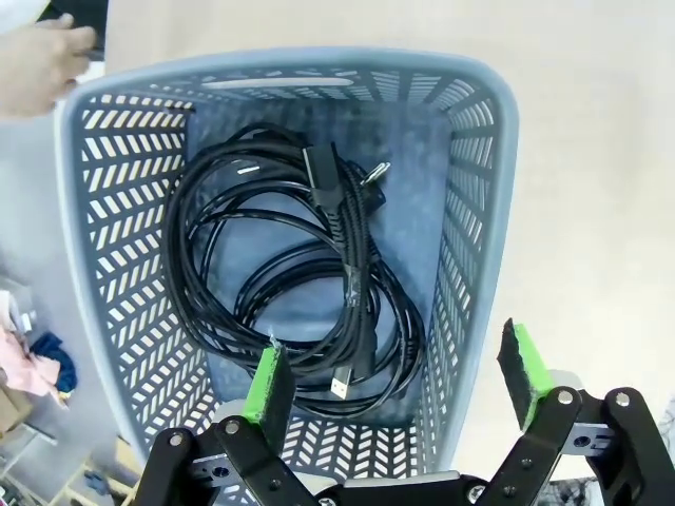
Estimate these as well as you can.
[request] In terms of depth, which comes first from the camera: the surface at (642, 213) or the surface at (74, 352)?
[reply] surface at (642, 213)
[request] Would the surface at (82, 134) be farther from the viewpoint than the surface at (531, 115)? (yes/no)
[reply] No
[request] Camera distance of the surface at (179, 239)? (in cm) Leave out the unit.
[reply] 26.7
